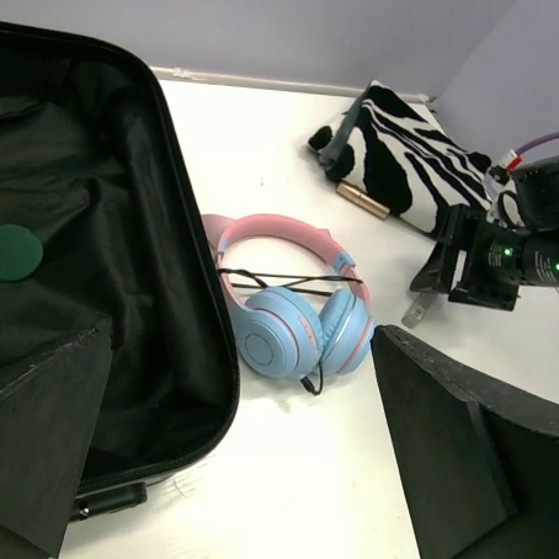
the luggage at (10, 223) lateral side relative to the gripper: Left.
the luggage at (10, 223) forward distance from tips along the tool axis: 22.6cm.
